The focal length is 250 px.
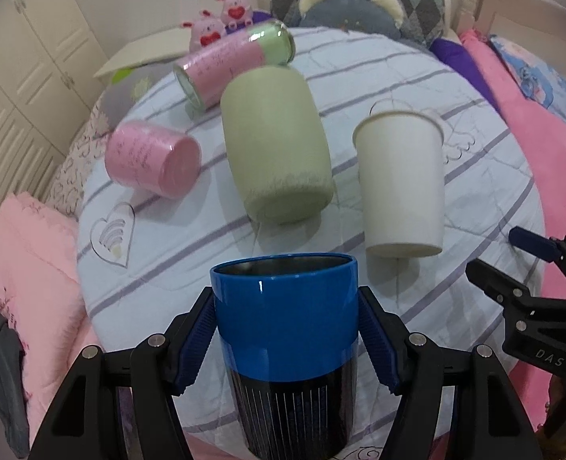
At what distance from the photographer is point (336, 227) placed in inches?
7.22

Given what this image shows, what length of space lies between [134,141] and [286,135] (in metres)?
0.12

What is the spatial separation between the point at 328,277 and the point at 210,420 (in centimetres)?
15.0

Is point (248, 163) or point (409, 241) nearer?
point (409, 241)

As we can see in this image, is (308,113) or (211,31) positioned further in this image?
(211,31)

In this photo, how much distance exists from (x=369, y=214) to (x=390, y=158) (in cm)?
3.8

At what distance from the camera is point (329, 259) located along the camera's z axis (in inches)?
4.61

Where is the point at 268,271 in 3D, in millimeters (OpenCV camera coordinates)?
(-7, 21, 121)

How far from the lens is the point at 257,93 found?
15.2 centimetres

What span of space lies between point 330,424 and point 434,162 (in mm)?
156

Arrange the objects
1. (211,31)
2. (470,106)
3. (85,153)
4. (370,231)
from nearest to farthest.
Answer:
(370,231) → (470,106) → (211,31) → (85,153)

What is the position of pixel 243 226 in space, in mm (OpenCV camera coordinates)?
(-31, -3, 191)

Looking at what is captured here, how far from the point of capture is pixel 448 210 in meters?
0.18

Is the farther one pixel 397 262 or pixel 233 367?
pixel 397 262

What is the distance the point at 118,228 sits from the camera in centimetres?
20.2

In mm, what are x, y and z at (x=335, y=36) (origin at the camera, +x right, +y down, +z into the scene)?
(83, -307, 296)

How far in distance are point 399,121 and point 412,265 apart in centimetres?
10.3

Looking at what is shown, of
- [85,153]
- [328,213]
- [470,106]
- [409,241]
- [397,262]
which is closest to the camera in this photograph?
[409,241]

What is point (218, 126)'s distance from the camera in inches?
9.26

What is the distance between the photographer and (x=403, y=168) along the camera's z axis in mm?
132

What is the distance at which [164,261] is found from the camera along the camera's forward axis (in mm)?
185

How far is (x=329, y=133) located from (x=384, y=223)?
0.12m

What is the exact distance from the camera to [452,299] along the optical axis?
14.9 centimetres
